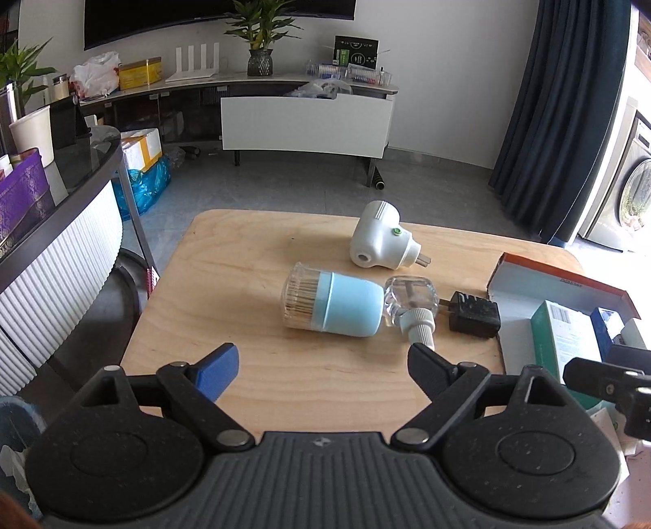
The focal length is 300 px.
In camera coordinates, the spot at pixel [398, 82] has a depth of 1.188 m.
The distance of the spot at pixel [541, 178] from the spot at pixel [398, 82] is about 0.781 m.
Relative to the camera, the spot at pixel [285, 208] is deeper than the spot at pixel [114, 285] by 0.359 m.
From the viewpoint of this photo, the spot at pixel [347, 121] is 0.940 m away.
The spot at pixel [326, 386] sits 0.203 m from the camera.
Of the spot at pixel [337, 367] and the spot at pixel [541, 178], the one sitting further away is the spot at pixel [541, 178].
